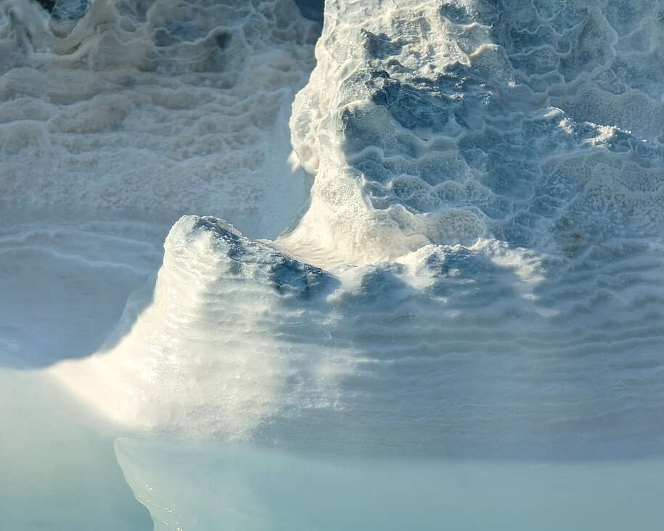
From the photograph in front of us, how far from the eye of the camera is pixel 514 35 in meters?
2.23

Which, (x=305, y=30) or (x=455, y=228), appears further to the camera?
(x=305, y=30)

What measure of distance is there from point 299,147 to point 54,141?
60cm

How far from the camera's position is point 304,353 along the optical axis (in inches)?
74.3

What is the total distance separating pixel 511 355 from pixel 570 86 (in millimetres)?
599

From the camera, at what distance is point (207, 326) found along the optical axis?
1929 mm

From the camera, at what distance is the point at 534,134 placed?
2107 millimetres

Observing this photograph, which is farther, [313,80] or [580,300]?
[313,80]

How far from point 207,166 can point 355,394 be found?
92cm

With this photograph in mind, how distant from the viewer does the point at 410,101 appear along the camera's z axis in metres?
2.08

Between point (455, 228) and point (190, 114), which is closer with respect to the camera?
point (455, 228)

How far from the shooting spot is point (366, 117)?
6.74 feet

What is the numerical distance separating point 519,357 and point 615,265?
25 centimetres

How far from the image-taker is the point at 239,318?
191 centimetres

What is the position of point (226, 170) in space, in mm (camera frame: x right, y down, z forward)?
(-237, -212, 2627)

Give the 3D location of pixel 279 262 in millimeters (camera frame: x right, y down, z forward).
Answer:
(-86, -5, 1911)

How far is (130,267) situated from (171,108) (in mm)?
461

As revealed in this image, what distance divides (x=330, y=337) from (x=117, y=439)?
397 mm

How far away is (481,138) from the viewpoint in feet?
6.78

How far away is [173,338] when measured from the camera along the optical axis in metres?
1.97

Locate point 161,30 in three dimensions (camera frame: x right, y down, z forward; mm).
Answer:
(-398, -548, 2730)
